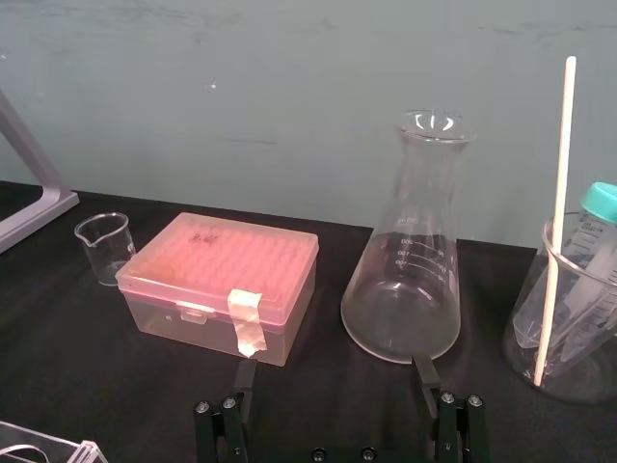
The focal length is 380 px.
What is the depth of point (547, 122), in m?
0.523
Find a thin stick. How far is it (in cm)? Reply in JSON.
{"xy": [556, 223], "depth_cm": 22.2}
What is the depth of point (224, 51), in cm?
57.3
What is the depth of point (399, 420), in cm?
22.2
